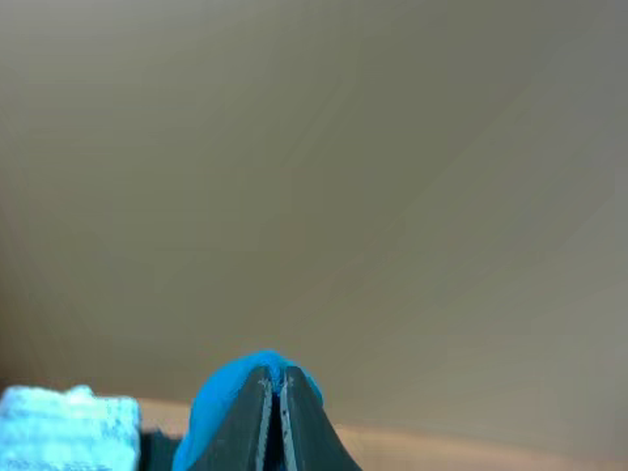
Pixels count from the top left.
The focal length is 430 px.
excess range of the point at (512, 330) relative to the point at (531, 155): 11.5 cm.
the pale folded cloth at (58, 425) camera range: 55.6 cm.
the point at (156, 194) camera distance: 57.8 cm.
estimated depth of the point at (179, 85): 51.4 cm.
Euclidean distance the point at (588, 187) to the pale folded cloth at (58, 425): 76.8 cm.
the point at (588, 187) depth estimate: 55.6 cm.
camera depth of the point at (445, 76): 50.2 cm.
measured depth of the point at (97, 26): 48.6 cm.
